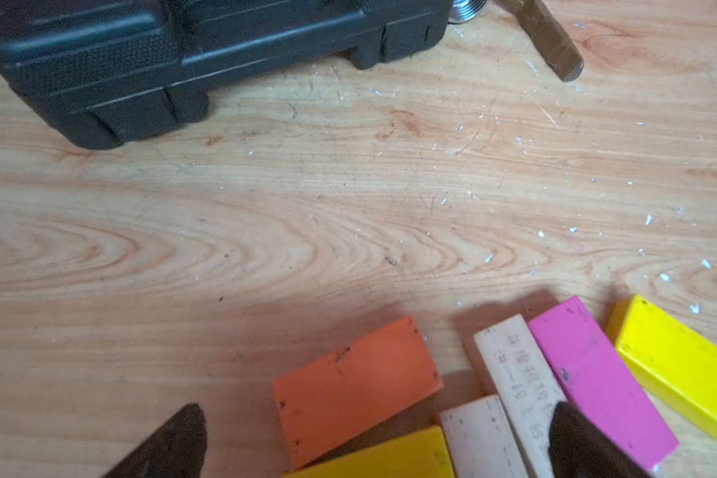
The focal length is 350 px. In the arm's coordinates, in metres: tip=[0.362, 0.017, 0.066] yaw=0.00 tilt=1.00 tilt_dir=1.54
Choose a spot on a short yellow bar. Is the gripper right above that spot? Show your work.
Short yellow bar: at (698, 379)
Spot straight below the gripper: (372, 425)
Error right in the picture ~ 0.133 m
Error up in the picture ~ 0.015 m
Picture right, in the arm's axes = (cos(yaw), sin(yaw)) = (cos(0.00), sin(0.00)) = (1.000, 0.000)
Picture up, in the arm's axes = (-sin(yaw), cos(yaw)) = (0.000, 1.000)
Move = error right * picture right + error up * picture up = 0.133 * (1.000, 0.000) + 0.015 * (0.000, 1.000) = (0.133, 0.015) m
Goal = tip + move = (0.362, 0.017) + (0.133, 0.015) = (0.495, 0.032) m
Distance to move = sqrt(0.133**2 + 0.015**2) = 0.134 m
Lined up (within 0.02 m)? 0.134 >= 0.02, so no
